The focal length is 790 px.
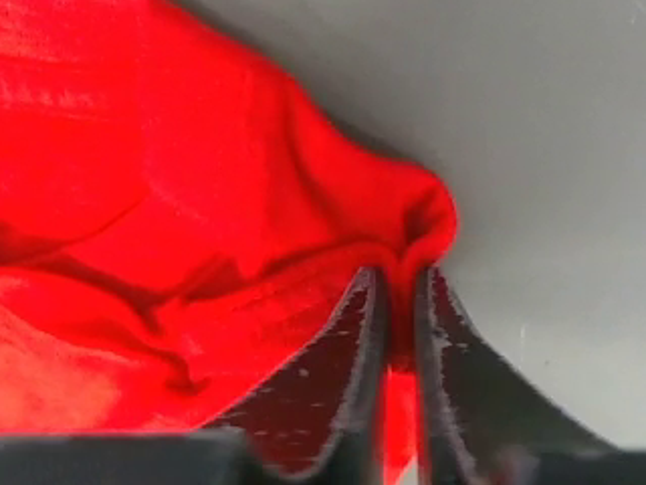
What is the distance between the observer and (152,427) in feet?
0.60

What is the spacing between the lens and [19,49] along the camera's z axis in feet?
0.50

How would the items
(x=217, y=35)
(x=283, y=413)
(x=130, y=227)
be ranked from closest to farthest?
(x=283, y=413)
(x=217, y=35)
(x=130, y=227)

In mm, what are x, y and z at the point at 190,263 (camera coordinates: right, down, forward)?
(-26, 4, 165)

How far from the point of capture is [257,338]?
164 mm

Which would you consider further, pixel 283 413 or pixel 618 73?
pixel 618 73

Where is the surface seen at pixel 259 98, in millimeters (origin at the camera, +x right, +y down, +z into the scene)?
(-11, -26, 142)

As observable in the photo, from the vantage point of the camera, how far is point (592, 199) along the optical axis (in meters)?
0.14

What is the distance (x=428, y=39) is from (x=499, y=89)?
1.5 centimetres

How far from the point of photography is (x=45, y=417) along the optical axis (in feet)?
0.63

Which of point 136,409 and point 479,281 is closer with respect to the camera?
point 479,281

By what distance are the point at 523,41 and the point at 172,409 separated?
0.352ft

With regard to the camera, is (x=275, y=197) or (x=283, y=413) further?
(x=275, y=197)

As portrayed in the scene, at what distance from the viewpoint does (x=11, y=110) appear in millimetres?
159

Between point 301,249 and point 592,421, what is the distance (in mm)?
72

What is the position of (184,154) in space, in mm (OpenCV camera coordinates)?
(-25, -17, 150)

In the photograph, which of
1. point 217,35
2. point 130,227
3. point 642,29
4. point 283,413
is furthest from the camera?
point 130,227

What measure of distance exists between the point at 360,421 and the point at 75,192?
0.335 ft

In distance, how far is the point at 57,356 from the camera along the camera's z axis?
7.02 inches

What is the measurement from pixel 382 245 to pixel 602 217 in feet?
0.14

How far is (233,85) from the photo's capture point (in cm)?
14.2

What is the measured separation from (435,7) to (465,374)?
0.214 ft

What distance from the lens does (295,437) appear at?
0.255ft
